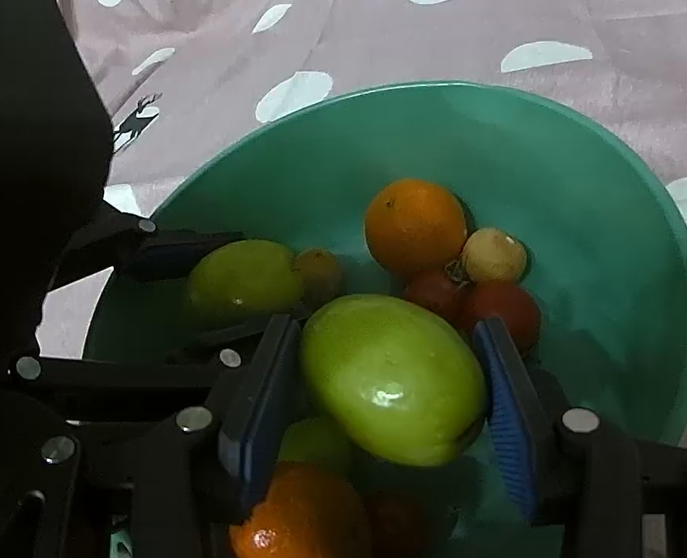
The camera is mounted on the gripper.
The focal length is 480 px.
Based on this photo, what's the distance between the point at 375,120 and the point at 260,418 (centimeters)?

15.7 cm

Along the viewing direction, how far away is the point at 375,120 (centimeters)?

20.6 cm

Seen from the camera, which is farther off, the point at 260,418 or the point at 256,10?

the point at 256,10

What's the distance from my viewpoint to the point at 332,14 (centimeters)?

43.1 cm

